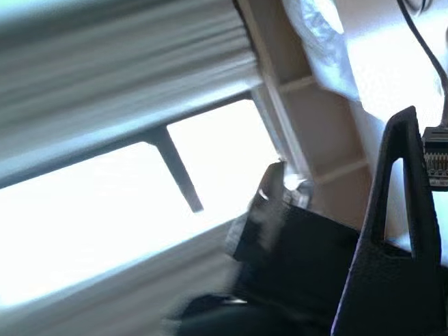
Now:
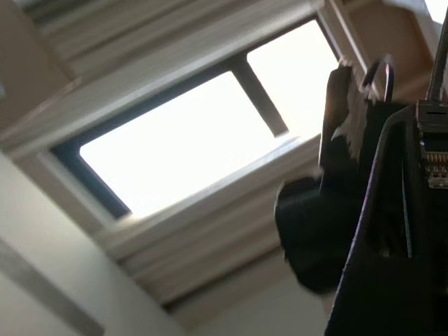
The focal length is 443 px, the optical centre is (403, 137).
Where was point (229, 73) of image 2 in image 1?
[148, 144]
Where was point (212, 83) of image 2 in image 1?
[127, 152]
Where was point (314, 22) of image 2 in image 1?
[248, 100]
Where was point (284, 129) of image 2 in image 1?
[200, 207]
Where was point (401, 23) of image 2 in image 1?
[335, 109]
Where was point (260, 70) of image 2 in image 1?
[180, 143]
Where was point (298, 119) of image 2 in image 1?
[216, 198]
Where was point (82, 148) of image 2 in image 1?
out of view
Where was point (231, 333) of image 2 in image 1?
out of view
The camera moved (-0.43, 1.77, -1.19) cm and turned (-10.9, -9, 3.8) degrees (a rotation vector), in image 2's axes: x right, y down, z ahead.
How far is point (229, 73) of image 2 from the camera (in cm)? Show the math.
In image 1: (148, 144)
Lens distortion: small
Corrected for the turn = (148, 144) rotated by (10.9, 9, -3.8) degrees = (230, 75)
Parallax in y = 75 - 73 = 2 px, too small to triangulate
Depth by eye ≈ 293.4 cm
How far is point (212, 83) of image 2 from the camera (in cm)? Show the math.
In image 1: (127, 152)
Lens distortion: small
Corrected for the turn = (127, 152) rotated by (10.9, 9, -3.8) degrees = (213, 84)
Parallax in x = 213 - 212 = 1 px, too small to triangulate
Depth by eye ≈ 293.4 cm
